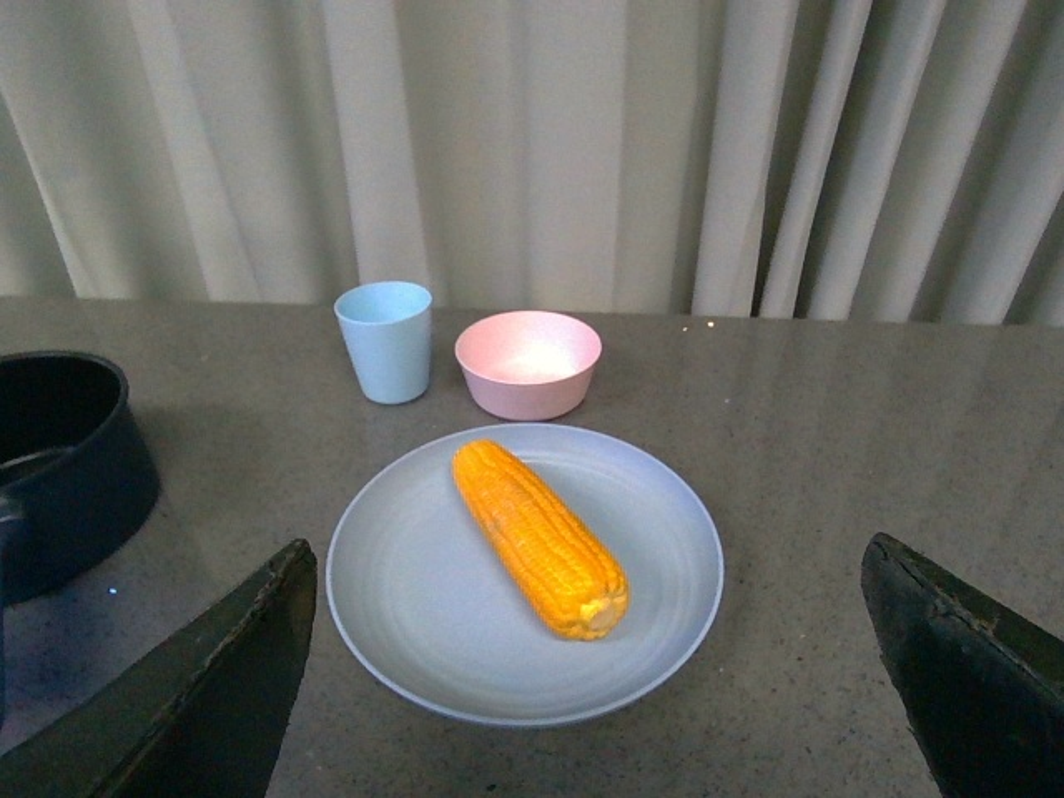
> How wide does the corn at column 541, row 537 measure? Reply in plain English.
The corn at column 541, row 537 has a width of 5 centimeters.
